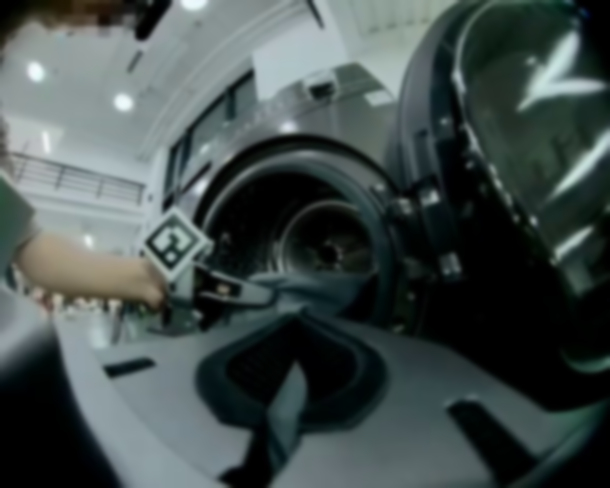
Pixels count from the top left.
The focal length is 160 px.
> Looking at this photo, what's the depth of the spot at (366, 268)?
Roughly 25.0 in
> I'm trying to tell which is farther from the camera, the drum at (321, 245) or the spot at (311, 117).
The drum at (321, 245)
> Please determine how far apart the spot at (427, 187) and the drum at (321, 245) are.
Roughly 23.0 in
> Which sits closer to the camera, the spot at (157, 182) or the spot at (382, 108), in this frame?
The spot at (382, 108)
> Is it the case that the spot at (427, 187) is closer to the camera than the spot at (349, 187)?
Yes
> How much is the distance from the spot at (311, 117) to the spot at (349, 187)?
Roughly 5.6 in
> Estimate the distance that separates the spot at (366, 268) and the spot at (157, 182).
Roughly 195.6 in
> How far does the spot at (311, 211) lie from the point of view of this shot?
Roughly 28.3 in
